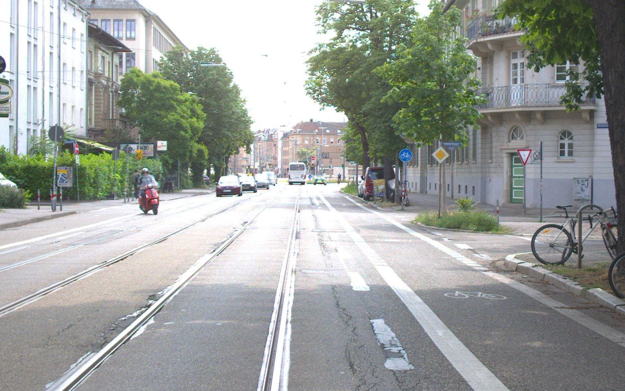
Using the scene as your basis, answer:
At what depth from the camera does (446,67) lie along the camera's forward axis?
3709cm

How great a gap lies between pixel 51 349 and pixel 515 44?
147 ft

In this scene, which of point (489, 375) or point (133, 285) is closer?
point (489, 375)

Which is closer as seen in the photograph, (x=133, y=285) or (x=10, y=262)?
(x=133, y=285)

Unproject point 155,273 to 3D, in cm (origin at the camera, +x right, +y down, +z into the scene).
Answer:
(-237, 117, 1713)

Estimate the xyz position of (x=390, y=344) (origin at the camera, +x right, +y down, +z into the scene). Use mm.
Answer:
(716, 1347, 10372)

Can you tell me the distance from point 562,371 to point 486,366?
23.5 inches

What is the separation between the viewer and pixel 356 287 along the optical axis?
15.3 m

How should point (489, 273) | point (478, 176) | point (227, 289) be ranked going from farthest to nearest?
point (478, 176) → point (489, 273) → point (227, 289)

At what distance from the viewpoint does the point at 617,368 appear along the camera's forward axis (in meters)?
9.30

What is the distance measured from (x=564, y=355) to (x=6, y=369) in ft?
15.6

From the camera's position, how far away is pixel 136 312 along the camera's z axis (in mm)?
12413

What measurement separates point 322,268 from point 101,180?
42.8 meters

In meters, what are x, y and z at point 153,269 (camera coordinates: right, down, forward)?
(-2.48, 1.15, 17.70)

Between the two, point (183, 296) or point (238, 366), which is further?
point (183, 296)

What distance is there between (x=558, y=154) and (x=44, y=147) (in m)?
35.0

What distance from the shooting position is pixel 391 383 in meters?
8.30

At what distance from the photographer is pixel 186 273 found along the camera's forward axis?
17198 millimetres

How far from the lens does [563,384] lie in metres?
8.40

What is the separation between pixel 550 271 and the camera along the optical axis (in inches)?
698

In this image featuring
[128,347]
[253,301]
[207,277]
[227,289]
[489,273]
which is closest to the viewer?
[128,347]

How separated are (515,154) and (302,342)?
4305 cm

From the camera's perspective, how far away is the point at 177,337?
10519mm
